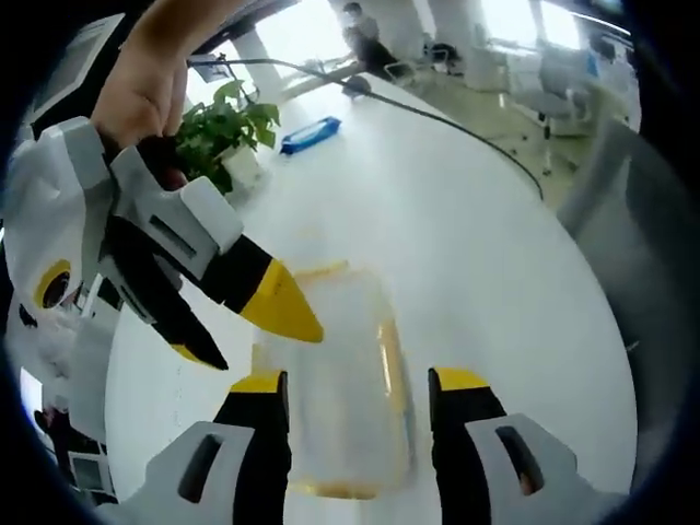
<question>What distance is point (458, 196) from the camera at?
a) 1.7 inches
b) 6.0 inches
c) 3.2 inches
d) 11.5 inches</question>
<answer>d)</answer>
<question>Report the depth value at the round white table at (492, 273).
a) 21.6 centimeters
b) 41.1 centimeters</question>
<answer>a)</answer>
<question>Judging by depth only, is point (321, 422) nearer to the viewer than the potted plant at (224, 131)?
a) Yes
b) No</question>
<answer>a)</answer>
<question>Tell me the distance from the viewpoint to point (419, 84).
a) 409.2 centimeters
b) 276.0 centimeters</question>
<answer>b)</answer>
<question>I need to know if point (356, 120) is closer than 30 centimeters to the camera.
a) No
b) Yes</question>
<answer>a)</answer>
